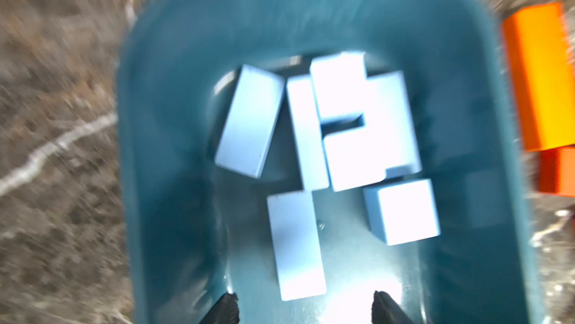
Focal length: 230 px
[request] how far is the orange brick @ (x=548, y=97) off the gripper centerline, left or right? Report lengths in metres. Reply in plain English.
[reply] Taken left-right from the claw, the orange brick @ (x=548, y=97) is located 0.164 meters right.
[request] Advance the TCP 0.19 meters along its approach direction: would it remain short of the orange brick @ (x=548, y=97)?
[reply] no
